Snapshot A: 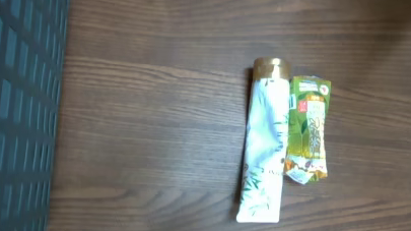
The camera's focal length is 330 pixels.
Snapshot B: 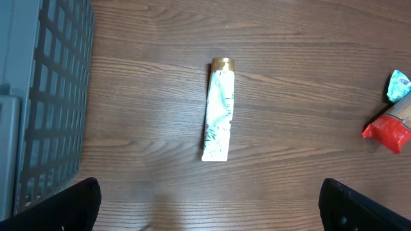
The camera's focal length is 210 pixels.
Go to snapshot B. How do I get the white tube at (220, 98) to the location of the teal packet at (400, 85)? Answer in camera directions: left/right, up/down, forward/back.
right 48.4 centimeters, up 4.5 centimeters and forward 12.6 centimeters
